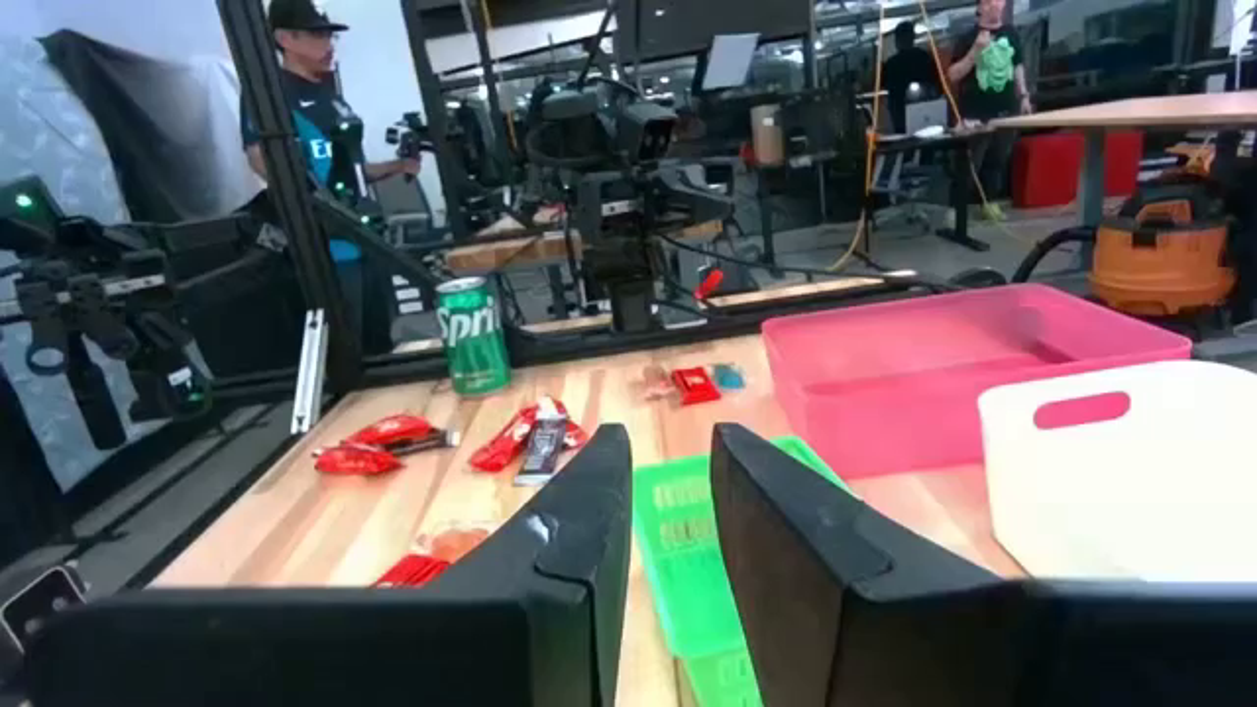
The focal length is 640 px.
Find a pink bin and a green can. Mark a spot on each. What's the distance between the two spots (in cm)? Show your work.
Pink bin: at (888, 366), depth ≈ 59.6 cm
Green can: at (468, 317), depth ≈ 66.5 cm
Difference in the image plane ≈ 41.1 cm
Depth difference = 66.5 − 59.6 = 6.9 cm
Straight-line distance = √(difference in the image plane² + depth difference²) = √(41.1² + 6.9²) = 41.7 cm
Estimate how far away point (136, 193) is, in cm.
273.3
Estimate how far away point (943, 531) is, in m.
0.375
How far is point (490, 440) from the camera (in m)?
0.590
